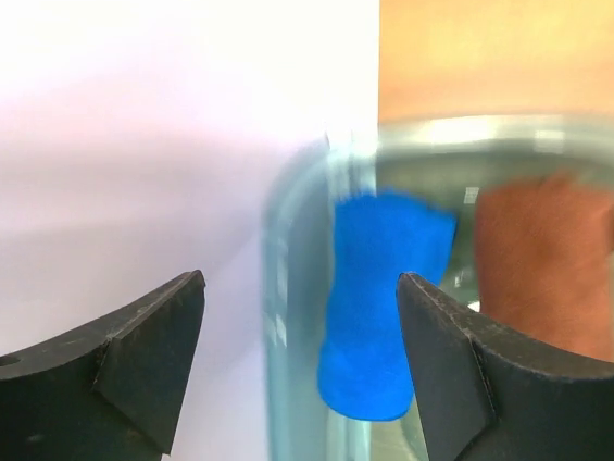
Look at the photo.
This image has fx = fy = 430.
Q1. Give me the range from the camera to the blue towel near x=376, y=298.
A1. 30.1cm

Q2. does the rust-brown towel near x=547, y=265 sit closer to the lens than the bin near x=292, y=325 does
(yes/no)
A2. Yes

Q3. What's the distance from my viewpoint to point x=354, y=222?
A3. 30.5cm

